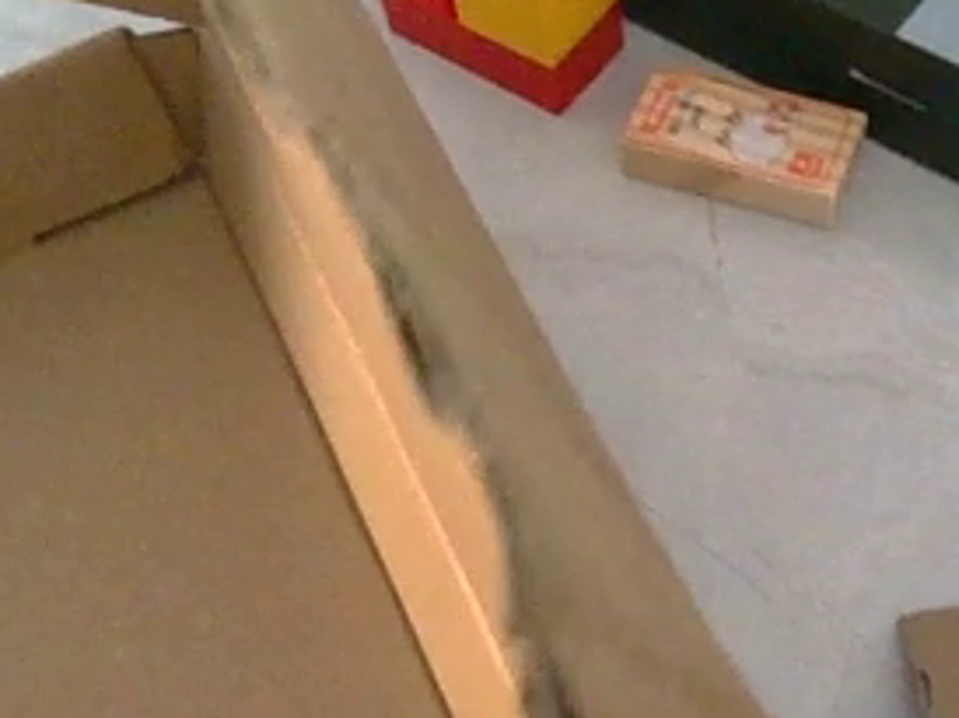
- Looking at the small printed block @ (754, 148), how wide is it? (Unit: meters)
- Something like 0.03 meters.
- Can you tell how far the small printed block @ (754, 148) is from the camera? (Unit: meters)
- That's 0.36 meters.
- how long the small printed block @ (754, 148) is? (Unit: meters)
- Estimated 0.06 meters.
